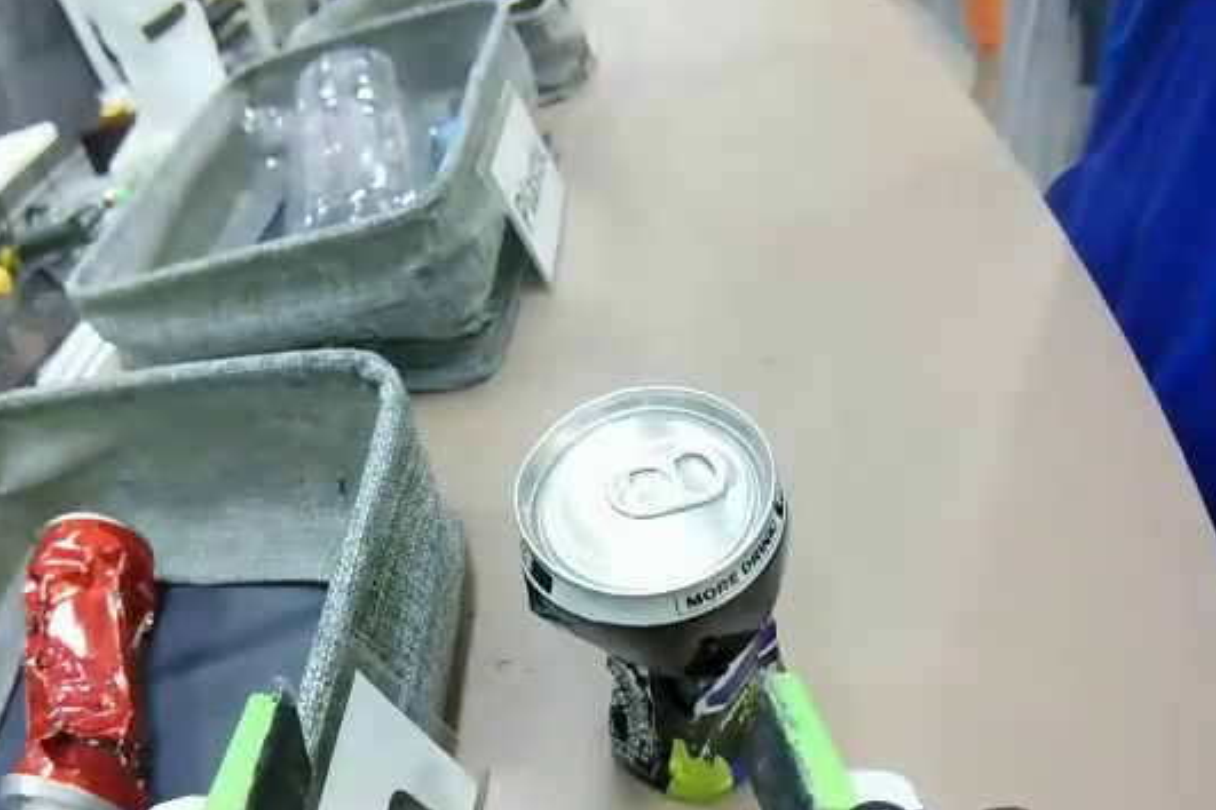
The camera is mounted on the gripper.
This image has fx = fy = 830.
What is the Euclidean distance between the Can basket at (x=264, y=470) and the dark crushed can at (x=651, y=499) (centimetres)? 21.1 cm
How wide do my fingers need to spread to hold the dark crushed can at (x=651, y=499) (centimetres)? 5.1 cm
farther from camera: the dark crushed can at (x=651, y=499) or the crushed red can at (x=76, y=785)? The crushed red can
